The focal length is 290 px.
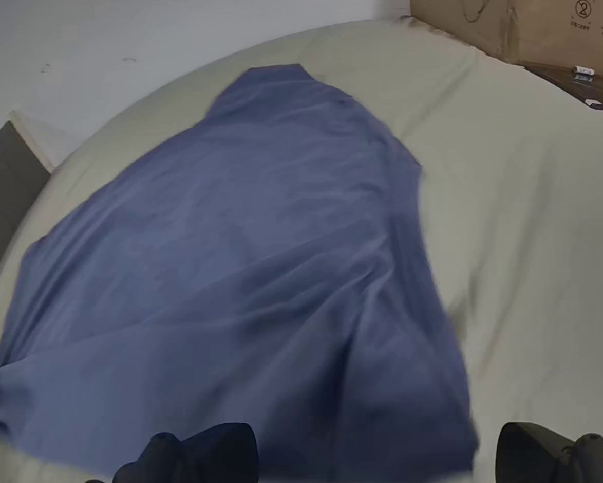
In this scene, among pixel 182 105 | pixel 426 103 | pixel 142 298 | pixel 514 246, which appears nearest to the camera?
pixel 514 246

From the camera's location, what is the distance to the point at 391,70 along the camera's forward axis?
376mm

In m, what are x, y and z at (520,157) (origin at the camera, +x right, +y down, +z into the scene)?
(0.179, -0.083, 0.198)

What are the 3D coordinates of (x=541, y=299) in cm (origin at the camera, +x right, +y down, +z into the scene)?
(13.2, 2.7, 12.1)

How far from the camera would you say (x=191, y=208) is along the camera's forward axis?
27.0 centimetres

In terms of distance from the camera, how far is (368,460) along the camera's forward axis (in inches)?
4.08

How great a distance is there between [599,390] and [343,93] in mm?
384

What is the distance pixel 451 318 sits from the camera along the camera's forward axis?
0.438ft

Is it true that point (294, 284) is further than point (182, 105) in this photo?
No

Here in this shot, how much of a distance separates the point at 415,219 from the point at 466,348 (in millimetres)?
92

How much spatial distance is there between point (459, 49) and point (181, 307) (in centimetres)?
58.4

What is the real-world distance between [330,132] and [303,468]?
27.7 centimetres

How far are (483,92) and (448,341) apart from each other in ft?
1.049

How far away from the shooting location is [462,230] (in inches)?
6.55

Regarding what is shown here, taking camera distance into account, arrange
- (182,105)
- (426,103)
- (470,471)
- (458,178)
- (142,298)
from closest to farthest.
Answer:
(470,471) < (458,178) < (142,298) < (426,103) < (182,105)

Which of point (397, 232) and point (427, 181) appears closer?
point (397, 232)

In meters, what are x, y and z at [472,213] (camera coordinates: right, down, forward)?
(0.112, -0.023, 0.172)

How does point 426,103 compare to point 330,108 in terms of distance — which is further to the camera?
point 330,108

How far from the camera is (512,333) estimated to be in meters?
0.116

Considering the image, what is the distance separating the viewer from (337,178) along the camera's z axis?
0.232 metres

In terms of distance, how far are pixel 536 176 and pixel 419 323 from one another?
166 mm

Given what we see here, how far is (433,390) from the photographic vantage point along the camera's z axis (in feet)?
0.373

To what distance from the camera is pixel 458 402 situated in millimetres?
106
